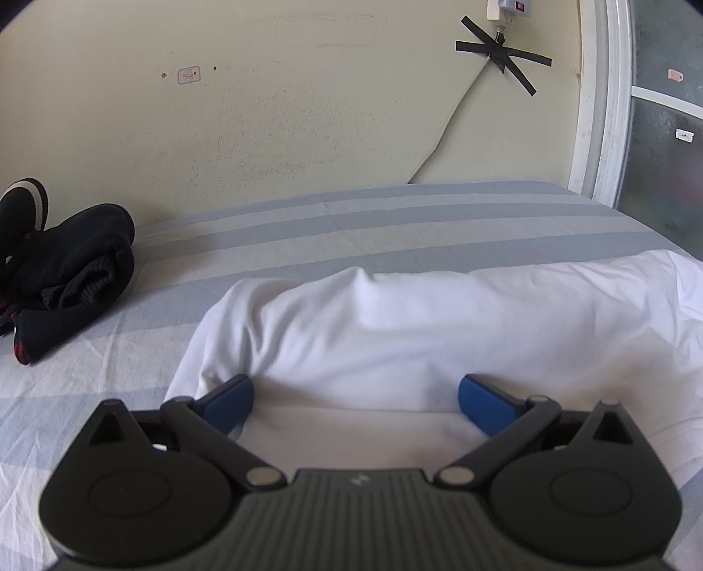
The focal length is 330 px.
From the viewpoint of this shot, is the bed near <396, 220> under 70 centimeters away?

yep

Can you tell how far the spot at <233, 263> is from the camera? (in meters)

0.279 meters or so.

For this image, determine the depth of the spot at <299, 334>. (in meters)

It's 0.152 meters away.

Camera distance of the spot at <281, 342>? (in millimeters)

The depth is 150 millimeters.

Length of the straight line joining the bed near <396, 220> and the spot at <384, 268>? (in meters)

About 0.109 meters.

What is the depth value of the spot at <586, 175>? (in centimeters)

About 52.5 centimeters.

